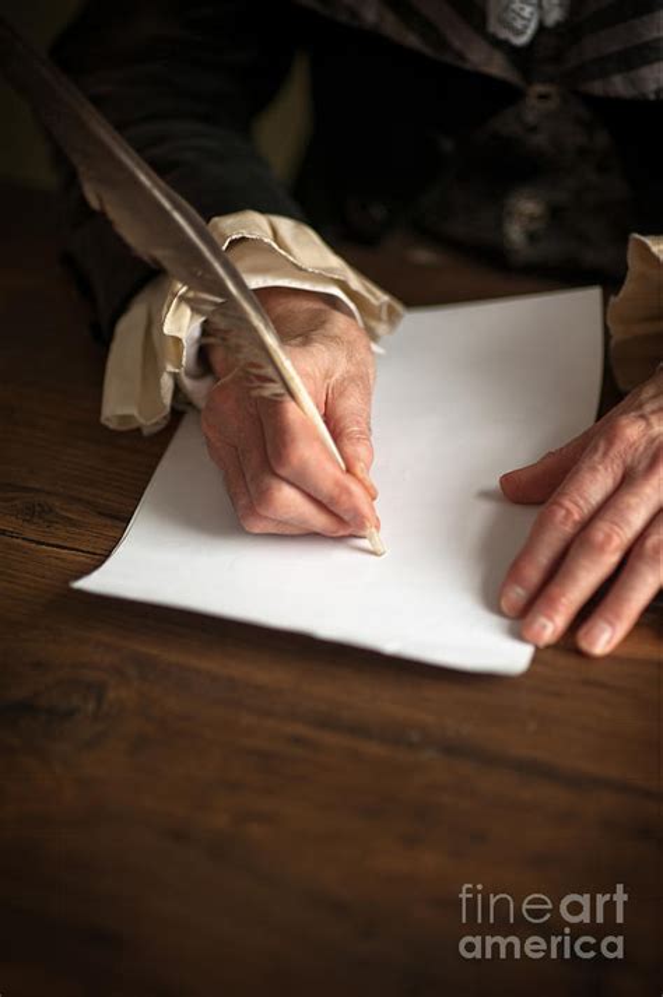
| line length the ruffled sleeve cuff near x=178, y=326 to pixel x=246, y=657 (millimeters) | 193 |
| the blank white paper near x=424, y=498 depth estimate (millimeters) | 727 |
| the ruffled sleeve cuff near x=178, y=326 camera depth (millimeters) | 762 |
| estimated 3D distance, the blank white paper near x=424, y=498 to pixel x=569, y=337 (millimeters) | 167 |
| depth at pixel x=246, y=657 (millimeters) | 656 |
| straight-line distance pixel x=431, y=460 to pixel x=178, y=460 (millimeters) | 129 |
